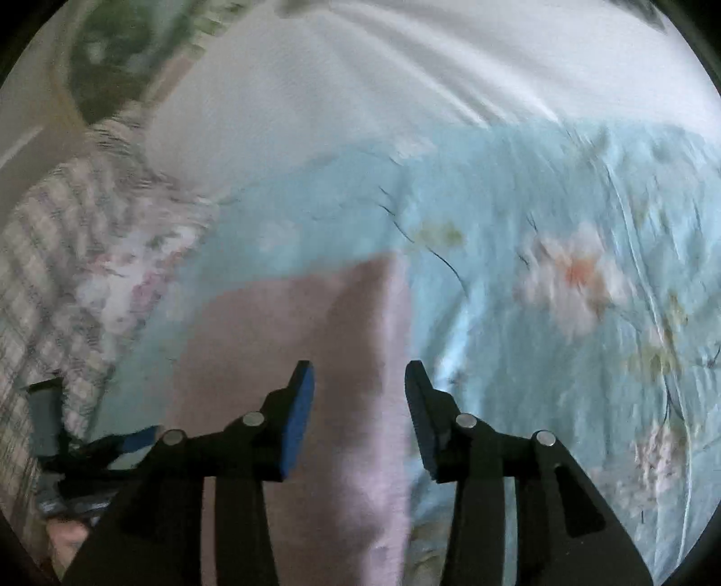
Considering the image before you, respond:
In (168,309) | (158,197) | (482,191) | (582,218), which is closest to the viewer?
(582,218)

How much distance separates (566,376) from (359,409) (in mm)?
136

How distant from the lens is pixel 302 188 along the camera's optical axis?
1.438 feet

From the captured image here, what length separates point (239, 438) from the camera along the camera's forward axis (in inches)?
2.76

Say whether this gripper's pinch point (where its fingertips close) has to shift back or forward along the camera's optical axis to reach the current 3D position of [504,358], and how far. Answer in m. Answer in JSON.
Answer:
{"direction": "forward", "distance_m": 0.047}

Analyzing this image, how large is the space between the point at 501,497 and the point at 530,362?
0.145 meters

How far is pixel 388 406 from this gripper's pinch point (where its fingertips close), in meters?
0.031

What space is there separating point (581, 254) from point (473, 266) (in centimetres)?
10.5

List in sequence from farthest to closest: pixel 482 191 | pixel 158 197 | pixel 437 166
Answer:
pixel 158 197
pixel 437 166
pixel 482 191

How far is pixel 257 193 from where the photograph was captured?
515 millimetres

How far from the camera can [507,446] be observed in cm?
7.0

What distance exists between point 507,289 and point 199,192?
0.676 m

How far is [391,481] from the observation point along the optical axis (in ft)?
0.405

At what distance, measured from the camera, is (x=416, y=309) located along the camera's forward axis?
0.234 m

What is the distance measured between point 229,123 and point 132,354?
481mm

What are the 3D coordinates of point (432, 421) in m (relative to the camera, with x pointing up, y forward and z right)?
(-0.038, 0.080, 0.023)

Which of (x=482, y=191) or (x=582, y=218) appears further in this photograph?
(x=482, y=191)

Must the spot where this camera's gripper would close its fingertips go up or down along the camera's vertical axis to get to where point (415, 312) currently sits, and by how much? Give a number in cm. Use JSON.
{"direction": "up", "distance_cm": 2.8}

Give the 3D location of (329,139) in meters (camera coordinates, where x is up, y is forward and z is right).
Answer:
(0.275, 0.415, -0.052)

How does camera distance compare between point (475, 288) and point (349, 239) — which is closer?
point (475, 288)

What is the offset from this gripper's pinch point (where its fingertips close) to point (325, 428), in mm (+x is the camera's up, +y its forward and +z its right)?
(-34, 15, -20)

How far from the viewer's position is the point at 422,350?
208mm

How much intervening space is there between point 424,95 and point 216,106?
1.235 feet

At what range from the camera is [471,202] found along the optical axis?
278mm

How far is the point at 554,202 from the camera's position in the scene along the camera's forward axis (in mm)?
226

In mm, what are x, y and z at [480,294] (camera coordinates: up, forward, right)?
(6, 219, 101)
